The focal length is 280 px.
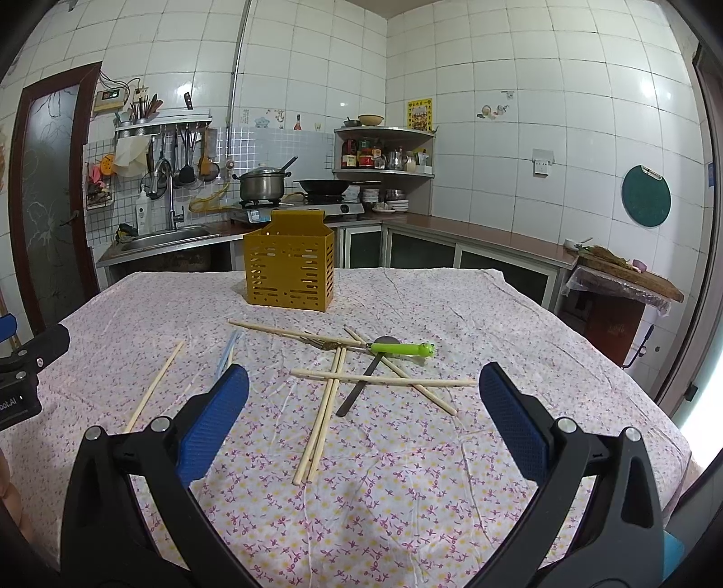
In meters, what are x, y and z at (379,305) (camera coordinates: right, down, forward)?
(0.034, 0.031, 0.512)

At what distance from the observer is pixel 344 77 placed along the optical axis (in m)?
1.756

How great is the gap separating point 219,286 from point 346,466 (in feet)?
1.606

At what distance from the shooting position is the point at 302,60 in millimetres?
1491

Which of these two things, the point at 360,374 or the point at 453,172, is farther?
the point at 453,172

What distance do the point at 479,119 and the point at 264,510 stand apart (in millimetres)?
2115

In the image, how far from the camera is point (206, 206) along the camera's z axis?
1.433 metres

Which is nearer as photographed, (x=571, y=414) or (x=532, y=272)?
(x=571, y=414)

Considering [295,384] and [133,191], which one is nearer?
[295,384]

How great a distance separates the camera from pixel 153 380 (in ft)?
0.871

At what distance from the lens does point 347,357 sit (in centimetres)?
35.9

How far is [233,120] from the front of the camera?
137.8 cm

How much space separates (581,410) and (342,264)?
141.6cm

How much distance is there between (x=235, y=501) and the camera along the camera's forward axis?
15.3cm

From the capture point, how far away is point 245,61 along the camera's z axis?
1.245 m

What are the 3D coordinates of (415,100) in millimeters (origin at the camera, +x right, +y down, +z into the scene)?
(436, -1519, 1867)

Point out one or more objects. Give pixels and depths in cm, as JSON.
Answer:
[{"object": "green-handled fork", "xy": [384, 348], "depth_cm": 35.8}, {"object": "corner shelf", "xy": [384, 154], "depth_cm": 199.3}, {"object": "table", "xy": [520, 317], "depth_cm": 47.0}, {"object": "yellow slotted utensil holder", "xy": [289, 267], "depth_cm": 46.7}, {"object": "dark-handled utensil", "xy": [362, 385], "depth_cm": 30.5}]

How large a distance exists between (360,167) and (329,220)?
2.282 ft
